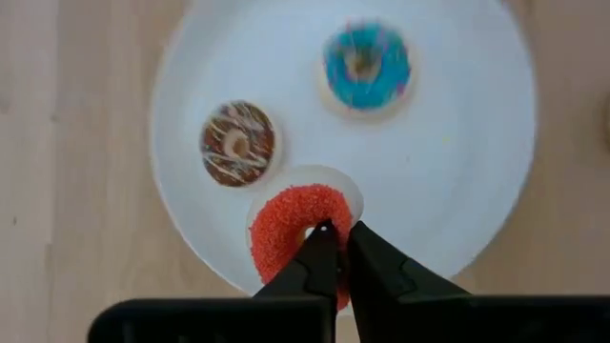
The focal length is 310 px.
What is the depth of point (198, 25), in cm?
18.0
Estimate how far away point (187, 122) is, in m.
0.189
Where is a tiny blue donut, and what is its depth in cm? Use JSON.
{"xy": [367, 65], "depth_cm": 15.8}
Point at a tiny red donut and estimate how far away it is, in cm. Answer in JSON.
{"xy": [303, 205], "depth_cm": 10.0}
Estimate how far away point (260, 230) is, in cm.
10.5
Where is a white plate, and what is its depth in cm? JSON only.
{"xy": [435, 162], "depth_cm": 15.9}
